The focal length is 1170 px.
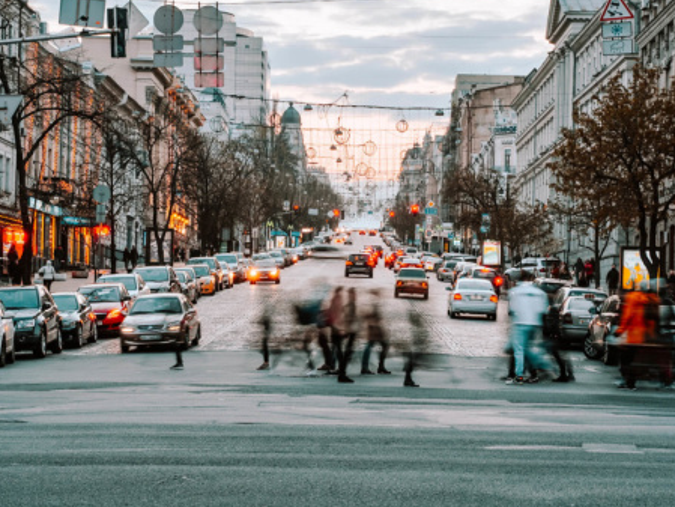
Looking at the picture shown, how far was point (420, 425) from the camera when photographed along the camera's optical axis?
13.0 metres

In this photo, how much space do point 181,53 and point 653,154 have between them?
756 inches

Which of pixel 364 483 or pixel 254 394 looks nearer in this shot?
pixel 364 483

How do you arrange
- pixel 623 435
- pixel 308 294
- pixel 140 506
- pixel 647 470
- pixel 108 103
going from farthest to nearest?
pixel 108 103
pixel 308 294
pixel 623 435
pixel 647 470
pixel 140 506

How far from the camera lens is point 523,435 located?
1219 cm

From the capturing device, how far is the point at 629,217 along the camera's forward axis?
3887 centimetres

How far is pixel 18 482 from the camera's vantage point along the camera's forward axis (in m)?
9.13

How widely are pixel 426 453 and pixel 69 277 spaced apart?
5655 centimetres

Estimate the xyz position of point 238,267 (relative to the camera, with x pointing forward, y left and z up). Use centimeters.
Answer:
(6812, 575, -78)

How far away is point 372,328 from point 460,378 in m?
1.90

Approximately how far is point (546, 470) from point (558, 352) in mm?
11391

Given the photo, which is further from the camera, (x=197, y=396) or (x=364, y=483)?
(x=197, y=396)

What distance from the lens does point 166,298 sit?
29343 mm

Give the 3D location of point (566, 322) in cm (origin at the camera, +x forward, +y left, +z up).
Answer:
(3034, -591, -179)

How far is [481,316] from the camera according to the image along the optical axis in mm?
43895

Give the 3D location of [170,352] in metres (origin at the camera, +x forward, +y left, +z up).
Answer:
(28.56, 4.05, -2.41)

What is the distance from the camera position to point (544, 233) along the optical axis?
76308 mm

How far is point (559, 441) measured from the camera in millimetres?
11751

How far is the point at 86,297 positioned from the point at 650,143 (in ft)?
59.8

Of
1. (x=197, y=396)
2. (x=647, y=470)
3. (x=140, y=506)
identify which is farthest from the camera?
(x=197, y=396)

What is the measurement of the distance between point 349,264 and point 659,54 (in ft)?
74.0

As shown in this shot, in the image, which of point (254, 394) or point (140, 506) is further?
point (254, 394)

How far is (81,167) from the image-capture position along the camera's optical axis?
3045 inches
